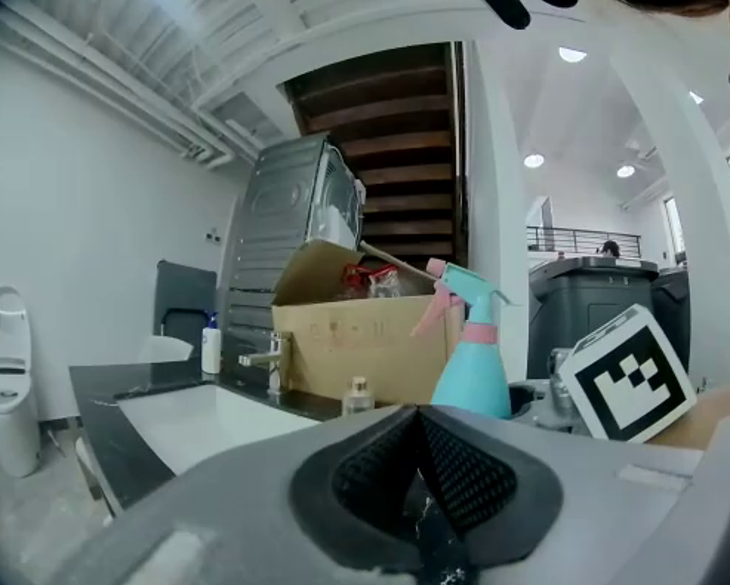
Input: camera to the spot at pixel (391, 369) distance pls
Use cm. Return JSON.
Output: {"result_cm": 50.3}
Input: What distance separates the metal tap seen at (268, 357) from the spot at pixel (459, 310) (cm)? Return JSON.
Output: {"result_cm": 48.6}
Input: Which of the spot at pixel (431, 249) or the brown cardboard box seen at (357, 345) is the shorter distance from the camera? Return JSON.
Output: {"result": "brown cardboard box seen at (357, 345)"}
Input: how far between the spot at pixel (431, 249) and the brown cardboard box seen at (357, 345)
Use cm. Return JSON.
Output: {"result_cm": 192.0}
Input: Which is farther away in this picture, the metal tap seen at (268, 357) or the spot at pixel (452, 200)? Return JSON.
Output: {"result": "spot at pixel (452, 200)"}
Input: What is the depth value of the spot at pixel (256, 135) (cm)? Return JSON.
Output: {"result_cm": 186.7}
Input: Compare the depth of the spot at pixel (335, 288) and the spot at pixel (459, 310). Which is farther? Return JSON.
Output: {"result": "spot at pixel (335, 288)"}
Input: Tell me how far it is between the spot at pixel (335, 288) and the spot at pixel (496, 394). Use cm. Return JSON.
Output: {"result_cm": 86.7}
